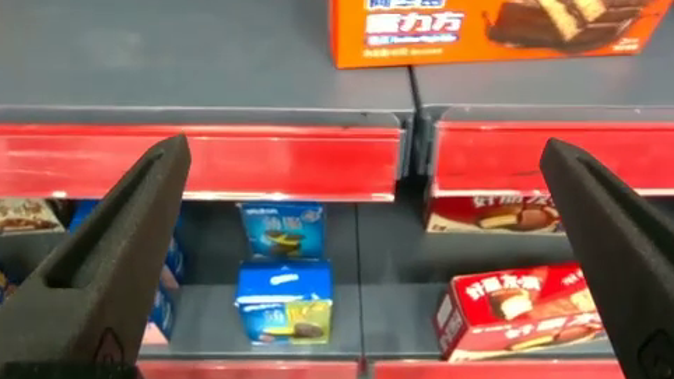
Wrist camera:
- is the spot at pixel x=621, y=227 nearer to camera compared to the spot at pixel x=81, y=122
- Yes
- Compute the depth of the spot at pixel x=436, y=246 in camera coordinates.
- Approximately 26.0 inches
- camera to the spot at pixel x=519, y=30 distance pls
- Approximately 9.6 inches
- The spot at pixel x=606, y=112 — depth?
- Approximately 9.3 inches
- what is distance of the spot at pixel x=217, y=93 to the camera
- Approximately 9.4 inches
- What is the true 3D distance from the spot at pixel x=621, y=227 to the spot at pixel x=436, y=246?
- Approximately 22.8 inches
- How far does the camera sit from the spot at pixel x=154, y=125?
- Approximately 9.2 inches
